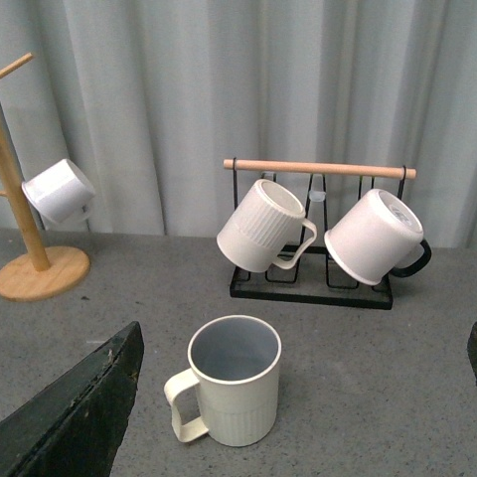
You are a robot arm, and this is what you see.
(1) Please work out how wide the cup at (235, 352) is. (in centimetres)
Solution: roughly 8.9 cm
(2) camera to the cup at (235, 352) distance pls
(in centimetres)
Solution: I'd estimate 40.9 cm.
